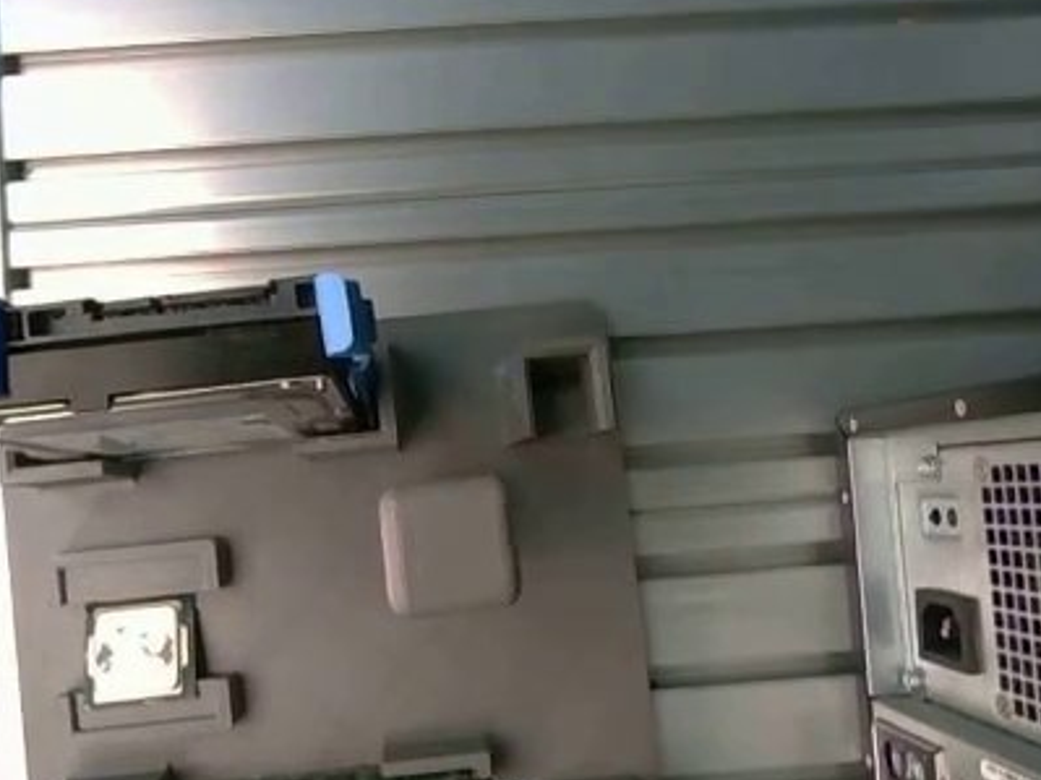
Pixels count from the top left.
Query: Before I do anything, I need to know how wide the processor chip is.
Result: 0.038 m
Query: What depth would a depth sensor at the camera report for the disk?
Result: 0.215 m
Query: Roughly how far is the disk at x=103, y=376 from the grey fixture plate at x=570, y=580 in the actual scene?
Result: 0.198 m
